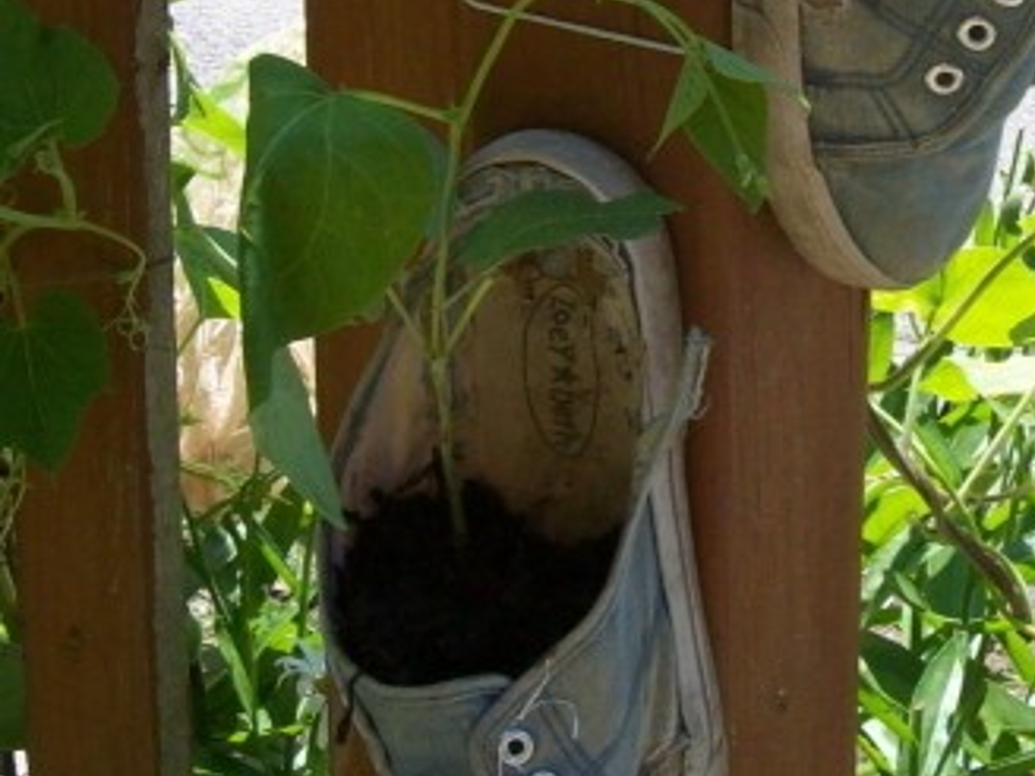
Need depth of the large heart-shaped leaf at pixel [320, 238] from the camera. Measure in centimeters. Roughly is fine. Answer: 111
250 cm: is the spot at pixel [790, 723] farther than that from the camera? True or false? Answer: False
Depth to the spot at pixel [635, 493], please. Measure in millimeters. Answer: 1207
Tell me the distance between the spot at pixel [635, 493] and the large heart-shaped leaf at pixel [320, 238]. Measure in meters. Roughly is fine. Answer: 0.15
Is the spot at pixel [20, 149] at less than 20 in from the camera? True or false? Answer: False
